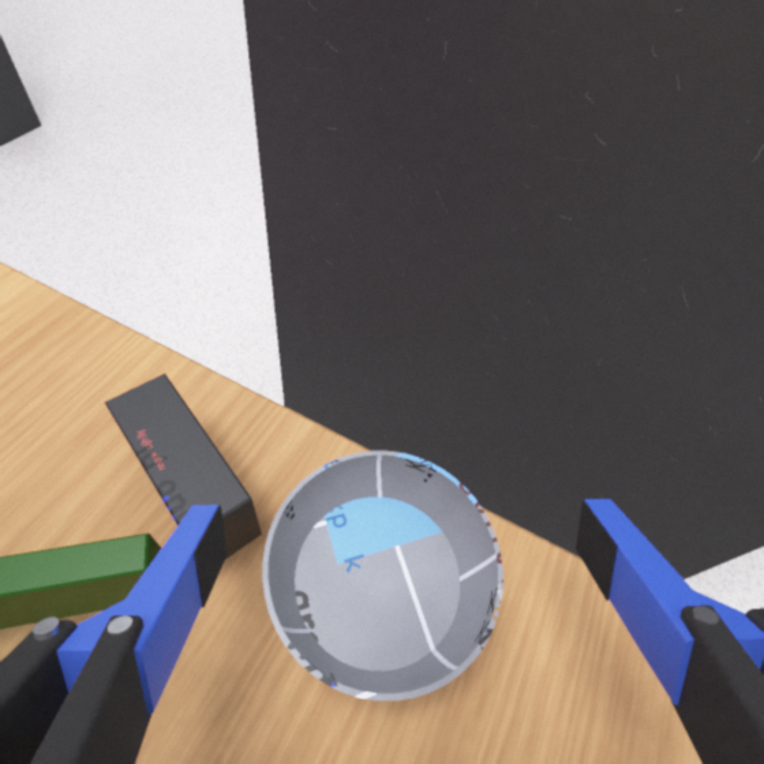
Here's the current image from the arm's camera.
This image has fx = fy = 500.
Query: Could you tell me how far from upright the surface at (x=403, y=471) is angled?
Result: 17 degrees
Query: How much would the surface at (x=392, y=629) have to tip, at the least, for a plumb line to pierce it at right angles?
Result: 0 degrees
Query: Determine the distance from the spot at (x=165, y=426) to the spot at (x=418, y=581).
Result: 4.3 inches
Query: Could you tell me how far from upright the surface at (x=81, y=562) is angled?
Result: 90 degrees
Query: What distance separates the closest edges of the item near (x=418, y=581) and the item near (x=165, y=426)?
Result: 0.3 inches
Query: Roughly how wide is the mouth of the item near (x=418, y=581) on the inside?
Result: 3.1 inches
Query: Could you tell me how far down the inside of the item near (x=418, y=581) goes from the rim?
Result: 0.9 inches
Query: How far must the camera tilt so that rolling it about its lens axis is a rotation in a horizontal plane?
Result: 36 degrees
